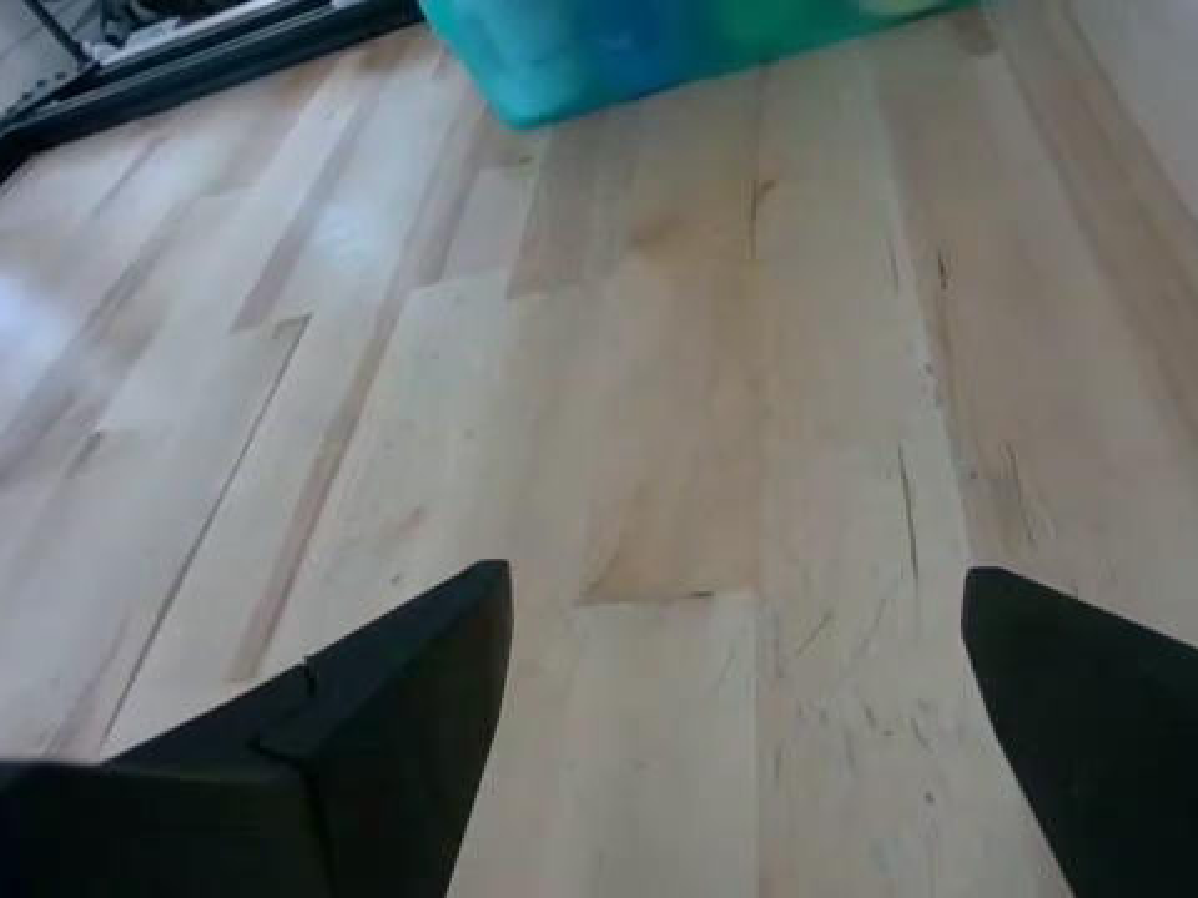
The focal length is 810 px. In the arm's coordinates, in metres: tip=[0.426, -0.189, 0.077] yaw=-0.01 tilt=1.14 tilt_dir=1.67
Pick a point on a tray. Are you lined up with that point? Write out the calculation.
Tray: pixel (587, 58)
Spot straight below the gripper: (795, 776)
Error right in the image: about -0.048 m
Error up in the image: about 0.284 m
Image right, in the arm's axes = (cos(yaw), sin(yaw)) = (cos(-0.01), sin(-0.01)) = (1.000, -0.010)
Image up, in the arm's axes = (-sin(yaw), cos(yaw)) = (0.010, 1.000)
Move = error right * image right + error up * image up = -0.048 * (1.000, -0.010) + 0.284 * (0.010, 1.000) = (-0.045, 0.284) m
Target = tip + move = (0.426, -0.189) + (-0.045, 0.284) = (0.381, 0.095) m
Length of the move = sqrt((-0.045)^2 + 0.284^2) = 0.288 m
Lined up (within 0.02 m)? 0.288 >= 0.02, so no
